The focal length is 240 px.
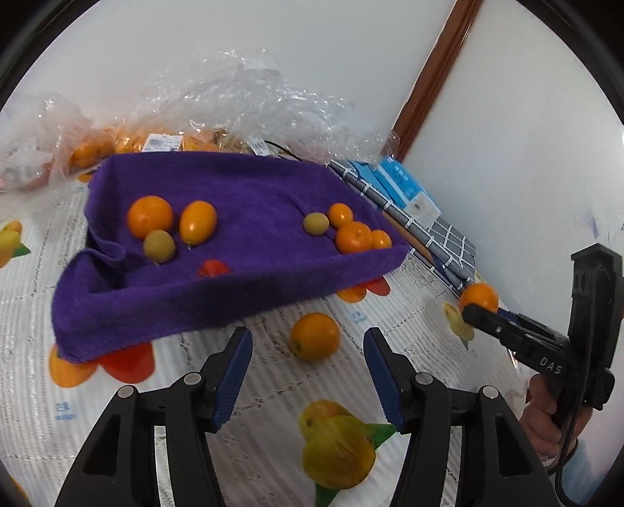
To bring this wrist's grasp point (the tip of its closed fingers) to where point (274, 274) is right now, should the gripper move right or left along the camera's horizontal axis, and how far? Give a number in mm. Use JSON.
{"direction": "left", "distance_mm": 22}

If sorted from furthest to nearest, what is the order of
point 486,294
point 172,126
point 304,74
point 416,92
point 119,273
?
1. point 416,92
2. point 304,74
3. point 172,126
4. point 486,294
5. point 119,273

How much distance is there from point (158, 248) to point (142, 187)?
0.112 meters

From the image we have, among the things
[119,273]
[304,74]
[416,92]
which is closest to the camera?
[119,273]

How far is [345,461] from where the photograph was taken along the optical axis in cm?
11.2

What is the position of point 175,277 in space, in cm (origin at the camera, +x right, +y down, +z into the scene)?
(-9.7, 0.5, 15.6)

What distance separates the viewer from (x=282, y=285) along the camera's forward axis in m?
0.170

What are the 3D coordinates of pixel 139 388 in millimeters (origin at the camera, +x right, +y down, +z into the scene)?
(-97, 68, 100)

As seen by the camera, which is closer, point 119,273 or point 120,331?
point 120,331

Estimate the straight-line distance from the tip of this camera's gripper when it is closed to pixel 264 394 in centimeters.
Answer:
5.0

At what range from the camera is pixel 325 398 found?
146 mm

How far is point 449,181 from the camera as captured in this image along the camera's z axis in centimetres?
58.6

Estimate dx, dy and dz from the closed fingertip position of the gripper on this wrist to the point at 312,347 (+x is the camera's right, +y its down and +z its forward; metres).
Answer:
(0.003, 0.015, 0.019)

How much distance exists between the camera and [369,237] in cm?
25.3

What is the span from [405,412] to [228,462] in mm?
99

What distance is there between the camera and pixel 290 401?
13.6 centimetres

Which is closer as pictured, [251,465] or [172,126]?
[251,465]

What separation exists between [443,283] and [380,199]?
0.167 meters

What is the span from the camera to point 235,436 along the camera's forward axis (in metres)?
0.107

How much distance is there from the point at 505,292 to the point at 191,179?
2.537ft

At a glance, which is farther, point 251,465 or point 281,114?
point 281,114

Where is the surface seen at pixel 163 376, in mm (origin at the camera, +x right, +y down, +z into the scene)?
(-86, 63, 113)

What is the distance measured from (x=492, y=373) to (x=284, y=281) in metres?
0.300

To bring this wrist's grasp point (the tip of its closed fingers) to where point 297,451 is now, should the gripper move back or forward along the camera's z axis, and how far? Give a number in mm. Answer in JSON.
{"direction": "back", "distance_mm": 19}

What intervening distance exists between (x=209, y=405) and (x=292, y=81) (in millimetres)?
540

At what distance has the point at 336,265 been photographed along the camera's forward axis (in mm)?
199

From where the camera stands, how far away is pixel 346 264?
0.207 meters
